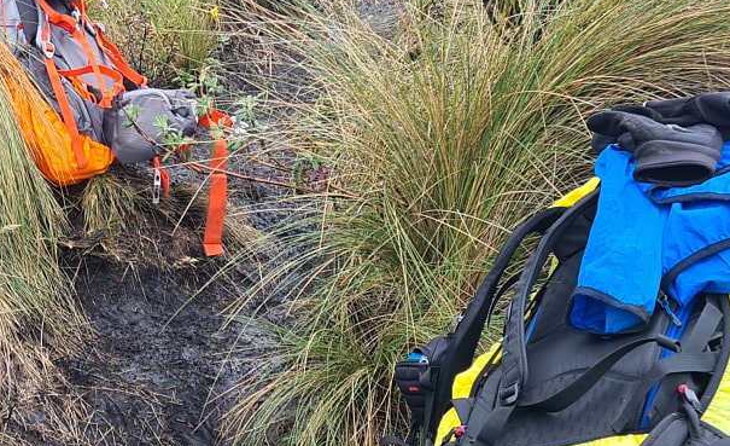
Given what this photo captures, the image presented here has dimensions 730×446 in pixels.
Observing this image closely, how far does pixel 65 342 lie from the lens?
3493 mm

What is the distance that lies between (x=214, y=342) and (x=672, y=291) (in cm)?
191

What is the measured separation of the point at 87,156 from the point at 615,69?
1.98 metres

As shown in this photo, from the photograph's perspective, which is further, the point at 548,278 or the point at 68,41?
the point at 68,41

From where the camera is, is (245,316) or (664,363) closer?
(664,363)

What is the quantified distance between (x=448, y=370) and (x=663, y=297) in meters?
0.57

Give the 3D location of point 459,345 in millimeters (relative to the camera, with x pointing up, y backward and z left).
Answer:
(-312, -2588, -237)

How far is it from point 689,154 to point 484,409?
78 centimetres

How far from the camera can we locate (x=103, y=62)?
3.97 meters

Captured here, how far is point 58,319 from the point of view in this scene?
3.52 metres

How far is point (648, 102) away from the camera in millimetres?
2903

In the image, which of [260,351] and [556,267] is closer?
[556,267]

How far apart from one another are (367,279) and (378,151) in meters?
0.41

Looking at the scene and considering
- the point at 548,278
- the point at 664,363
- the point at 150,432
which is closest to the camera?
the point at 664,363

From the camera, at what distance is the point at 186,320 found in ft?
12.5

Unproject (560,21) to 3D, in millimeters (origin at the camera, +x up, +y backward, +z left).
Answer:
(634, -3128, -608)

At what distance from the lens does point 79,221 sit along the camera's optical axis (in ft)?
12.5

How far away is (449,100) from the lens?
10.1ft

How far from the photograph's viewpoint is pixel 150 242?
3908mm

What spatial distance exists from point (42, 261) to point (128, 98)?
2.46 ft

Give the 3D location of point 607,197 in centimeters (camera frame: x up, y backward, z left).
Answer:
(6, -248, -59)

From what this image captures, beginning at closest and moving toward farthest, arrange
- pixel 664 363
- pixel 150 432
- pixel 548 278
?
pixel 664 363 < pixel 548 278 < pixel 150 432

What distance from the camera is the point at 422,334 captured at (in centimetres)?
295
